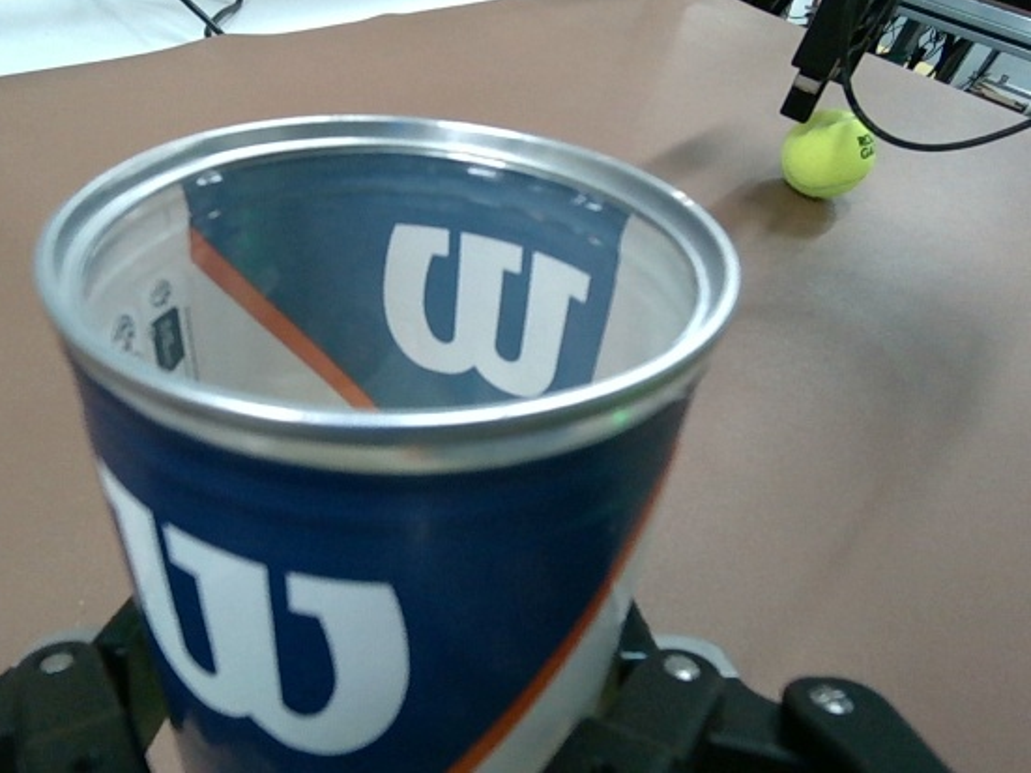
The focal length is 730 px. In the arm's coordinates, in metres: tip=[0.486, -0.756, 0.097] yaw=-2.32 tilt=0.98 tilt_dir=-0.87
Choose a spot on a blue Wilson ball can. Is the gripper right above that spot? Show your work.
Blue Wilson ball can: pixel (388, 356)
Where the gripper would land: (355, 768)
Offset right in the picture ≈ -0.008 m, ignoring height (the point only appears right of the landing spot because of the viewpoint)
Offset up in the picture ≈ 0.021 m
Picture right, in the arm's axes = (cos(yaw), sin(yaw)) = (cos(-2.32), sin(-2.32)) = (-0.681, -0.732)
Picture up, in the arm's axes = (-sin(yaw), cos(yaw)) = (0.732, -0.681)
Move = offset right × picture right + offset up × picture up = -0.008 × (-0.681, -0.732) + 0.021 × (0.732, -0.681) = (0.021, -0.008) m
New position = tip + move = (0.486, -0.756) + (0.021, -0.008) = (0.507, -0.764) m
Length of the move = √(0.021² + (-0.008)²) = 0.022 m
Lined up (within 0.02 m)? 0.022 ≥ 0.02, so no
